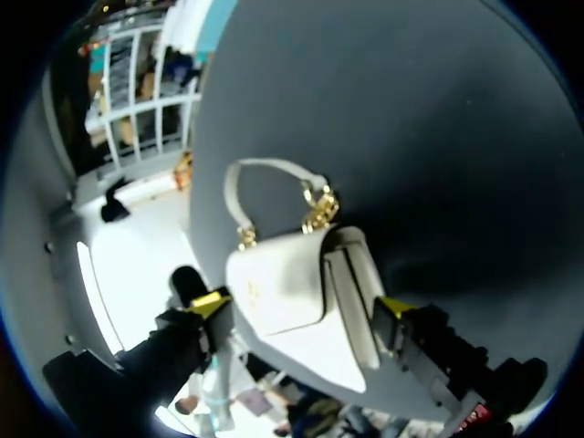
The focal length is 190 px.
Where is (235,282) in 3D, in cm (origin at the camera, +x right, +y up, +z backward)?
(-8.1, -6.8, -22.4)

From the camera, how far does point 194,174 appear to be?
0.445m

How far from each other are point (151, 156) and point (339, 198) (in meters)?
4.038

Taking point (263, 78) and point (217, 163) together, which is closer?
point (263, 78)

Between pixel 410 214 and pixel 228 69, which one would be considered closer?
pixel 410 214

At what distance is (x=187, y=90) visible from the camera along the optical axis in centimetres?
203.9

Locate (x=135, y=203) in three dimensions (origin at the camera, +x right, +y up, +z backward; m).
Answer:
(-2.700, 0.401, -2.288)

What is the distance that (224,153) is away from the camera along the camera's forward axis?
0.887 feet

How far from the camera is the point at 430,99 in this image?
0.072 meters

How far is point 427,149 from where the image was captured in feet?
0.283

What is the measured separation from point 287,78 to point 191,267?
345mm

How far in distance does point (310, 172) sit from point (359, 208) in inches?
2.07

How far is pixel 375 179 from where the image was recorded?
0.119 m

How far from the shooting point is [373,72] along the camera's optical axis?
0.285ft

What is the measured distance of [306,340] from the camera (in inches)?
6.07

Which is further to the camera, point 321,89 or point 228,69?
point 228,69

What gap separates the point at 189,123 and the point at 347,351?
371.6 centimetres
